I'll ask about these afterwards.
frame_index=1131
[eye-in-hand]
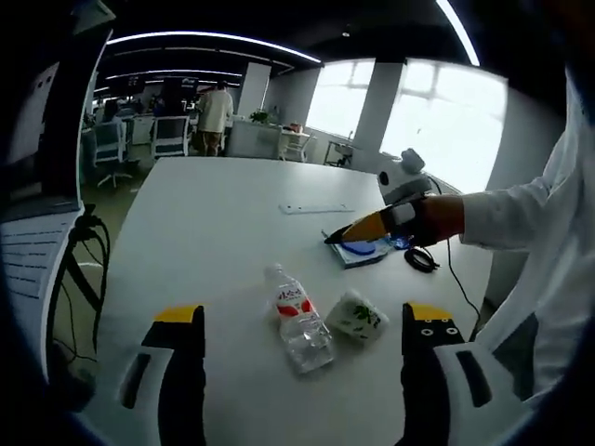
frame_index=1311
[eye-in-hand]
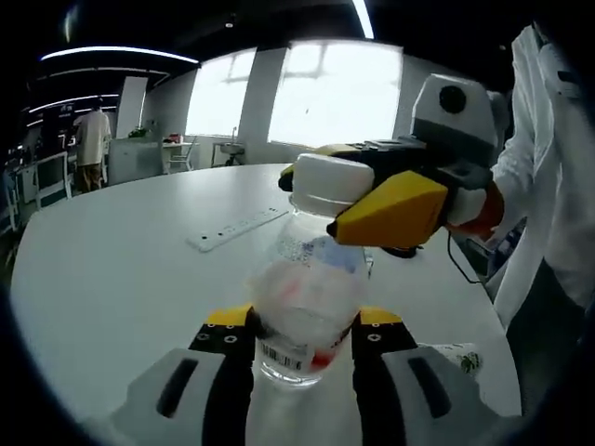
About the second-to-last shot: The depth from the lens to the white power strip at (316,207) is 2.1ft.
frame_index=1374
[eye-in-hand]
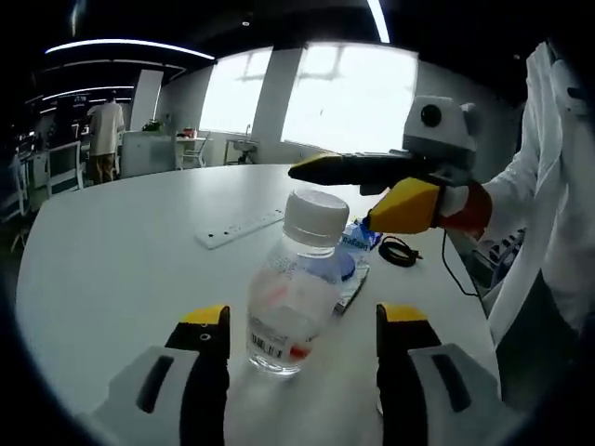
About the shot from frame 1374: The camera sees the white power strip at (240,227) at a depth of 1.4ft.
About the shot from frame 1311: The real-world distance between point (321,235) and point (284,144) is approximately 9.4ft.
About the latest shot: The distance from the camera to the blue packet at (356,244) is 1.4ft.
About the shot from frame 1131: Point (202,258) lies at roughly 1.1ft from the camera.
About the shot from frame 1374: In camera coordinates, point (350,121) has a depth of 7.6ft.
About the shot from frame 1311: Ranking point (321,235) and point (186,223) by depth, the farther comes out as point (186,223).
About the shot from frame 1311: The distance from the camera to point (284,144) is 8.8ft.
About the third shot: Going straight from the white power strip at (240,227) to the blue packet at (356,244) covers 0.8ft.
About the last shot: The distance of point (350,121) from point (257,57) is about 7.6ft.
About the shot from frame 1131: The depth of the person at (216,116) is 7.1ft.
